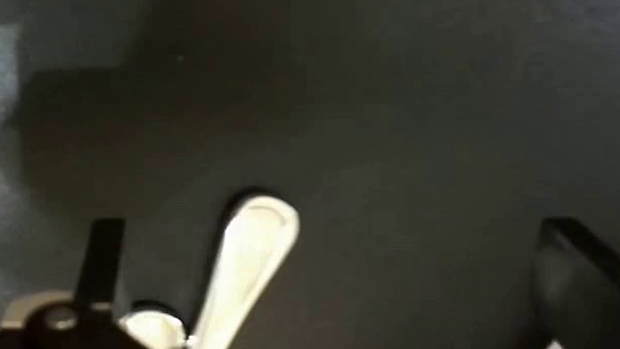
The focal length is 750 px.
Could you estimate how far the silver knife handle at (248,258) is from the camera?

Approx. 0.238m.

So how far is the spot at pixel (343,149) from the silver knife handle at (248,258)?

Approx. 0.046m.

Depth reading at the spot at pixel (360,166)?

Approx. 0.245m.

